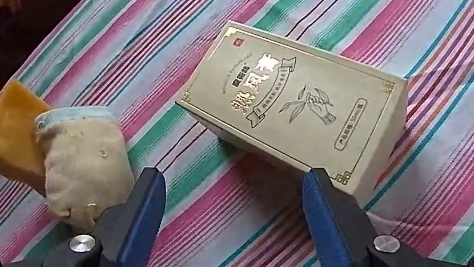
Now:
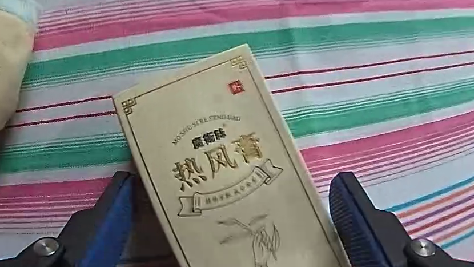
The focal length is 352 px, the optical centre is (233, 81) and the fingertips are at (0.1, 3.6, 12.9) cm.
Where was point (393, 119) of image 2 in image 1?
out of view
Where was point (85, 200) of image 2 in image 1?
[215, 203]
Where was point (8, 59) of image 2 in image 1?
[108, 143]
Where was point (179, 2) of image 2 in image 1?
[197, 46]
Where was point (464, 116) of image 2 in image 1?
out of view
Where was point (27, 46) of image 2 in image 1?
[117, 134]
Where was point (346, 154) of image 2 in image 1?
[366, 41]
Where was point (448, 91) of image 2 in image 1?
out of view
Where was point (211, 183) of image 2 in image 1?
[259, 95]
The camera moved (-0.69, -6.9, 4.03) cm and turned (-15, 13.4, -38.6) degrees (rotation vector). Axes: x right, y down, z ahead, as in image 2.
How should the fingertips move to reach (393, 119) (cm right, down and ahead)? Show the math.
In image 1: out of view, so can't triangulate
Depth ≈ 17.3 cm
Right of the camera ≈ 8.5 cm
Down from the camera ≈ 2.0 cm
Offset = (right, down, depth) - fingertips = (8.5, 2.0, 17.3) - (0.1, 3.6, 12.9) = (8.4, -1.6, 4.4) cm
Between the fingers? no
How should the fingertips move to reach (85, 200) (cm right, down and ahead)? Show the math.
In image 1: (215, 203)
Lens distortion: large, but it has little effect on this depth
With the camera's turn undone = (215, 203) rotated by (15, -13.4, 38.6) degrees = (94, 52)
Disparity in y = 52 - 200 = -148 px
Pixels from centre = 52 - 81 = -29 px
Depth = (focal length * move down - pixels from centre * move ahead) / disparity = (352 * (-6.9) - (-29) * 4.03) / (-148) = (-2428.8 - (-116.87)) / (-148) = -2311.93 / (-148) = 15.6 cm
Right of the camera ≈ -7.3 cm
Down from the camera ≈ 5.9 cm
Offset = (right, down, depth) - fingertips = (-7.3, 5.9, 15.6) - (0.1, 3.6, 12.9) = (-7.4, 2.3, 2.7) cm
Between the fingers? no
